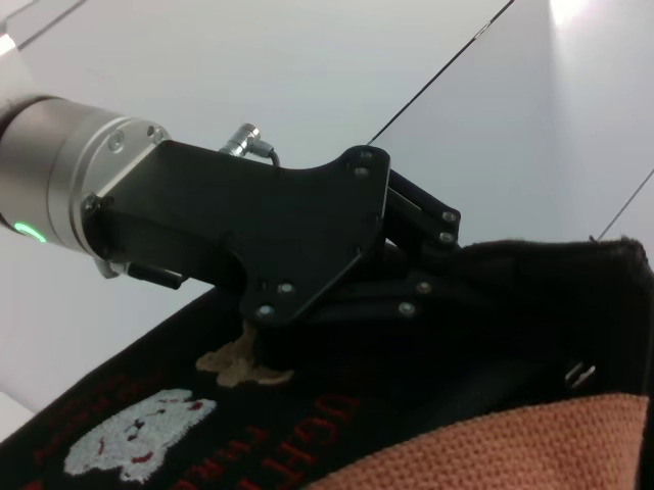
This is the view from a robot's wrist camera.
### From the camera, how far is point (639, 218)? A rough figure will do.
63 centimeters.

### From the camera, how far is point (361, 123)? A rough figure will do.
63 centimeters.

### Distance of point (639, 218) relative to point (361, 123)? A rough figure will do.
30 centimeters.

